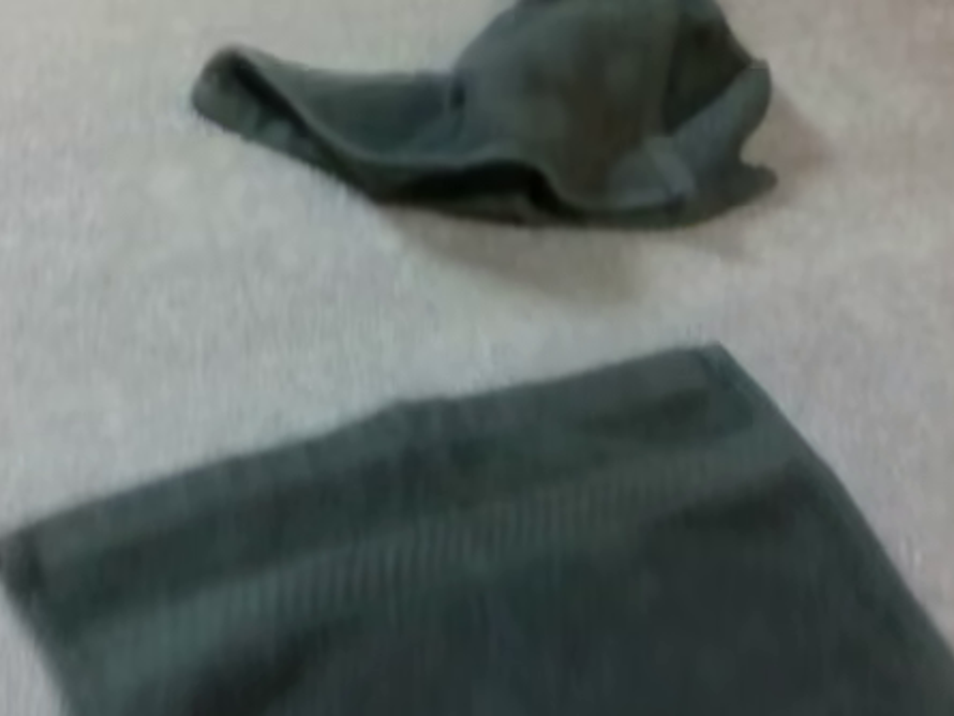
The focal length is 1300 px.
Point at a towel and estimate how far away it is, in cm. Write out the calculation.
Position in the image: (588, 112)
Opposite edges: (200, 113), (764, 113)
Size in the image = 764 − 200 = 564 px
Actual size ≈ 19.3 cm
Distance = focal length × actual size ÷ size in the image = 1300 × 19.3 ÷ 564 = 44.5 cm
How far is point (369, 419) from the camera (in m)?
0.361
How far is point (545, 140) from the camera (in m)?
0.390
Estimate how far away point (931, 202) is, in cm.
48.6
